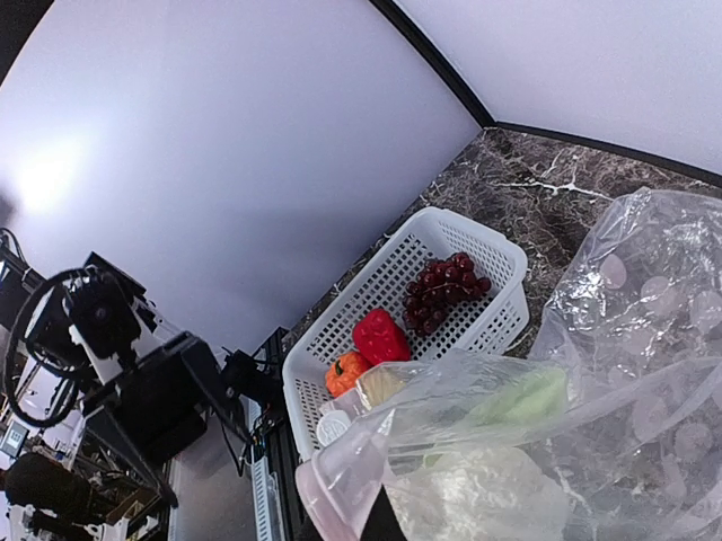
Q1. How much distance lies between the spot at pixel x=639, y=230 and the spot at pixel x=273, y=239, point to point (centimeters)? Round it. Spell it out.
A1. Seventy-one centimetres

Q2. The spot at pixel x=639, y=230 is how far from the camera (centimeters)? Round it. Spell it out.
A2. Thirty-seven centimetres

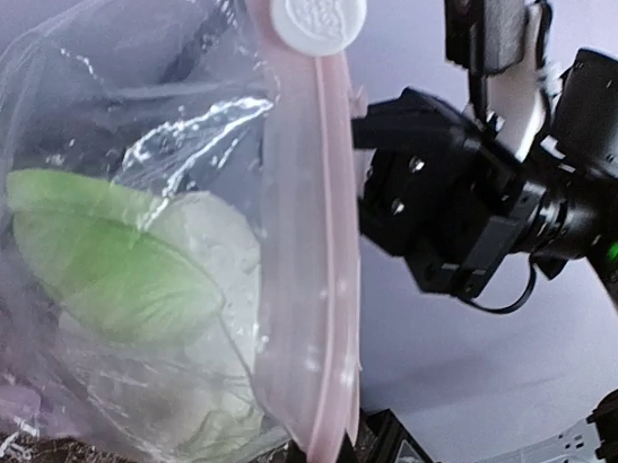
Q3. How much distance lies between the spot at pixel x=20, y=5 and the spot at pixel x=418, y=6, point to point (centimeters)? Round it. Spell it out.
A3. Fifty-three centimetres

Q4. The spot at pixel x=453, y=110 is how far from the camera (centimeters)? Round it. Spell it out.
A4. Seventeen centimetres

